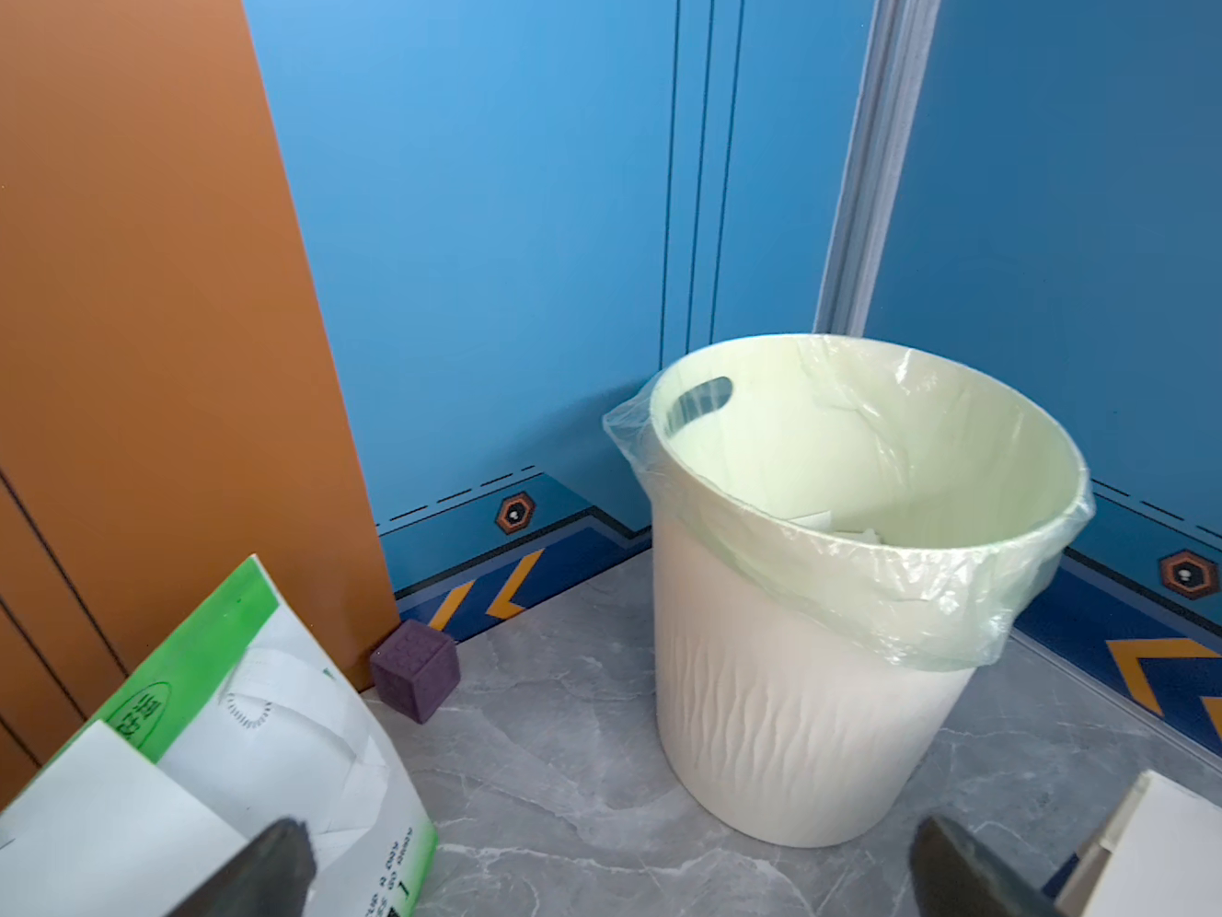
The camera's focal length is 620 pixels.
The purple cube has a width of seven centimetres.
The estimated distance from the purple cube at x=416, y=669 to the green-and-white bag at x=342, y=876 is twenty centimetres.
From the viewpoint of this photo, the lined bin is thirty-seven centimetres away.
